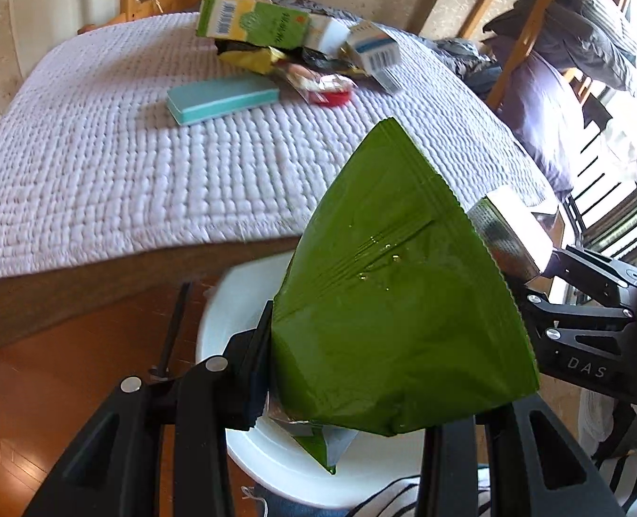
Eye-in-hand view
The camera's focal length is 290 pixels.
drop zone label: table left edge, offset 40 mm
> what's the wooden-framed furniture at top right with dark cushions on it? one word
chair
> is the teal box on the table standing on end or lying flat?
lying flat
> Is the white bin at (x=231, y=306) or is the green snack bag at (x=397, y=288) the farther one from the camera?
The white bin
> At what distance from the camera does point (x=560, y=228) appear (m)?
1.298 m
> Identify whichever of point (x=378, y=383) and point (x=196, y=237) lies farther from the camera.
Point (x=196, y=237)
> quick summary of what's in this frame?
Black gripper jaws and a shiny green packet over a white container, beside a table with a white quilted cover and assorted packages on it.
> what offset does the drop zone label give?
40 mm
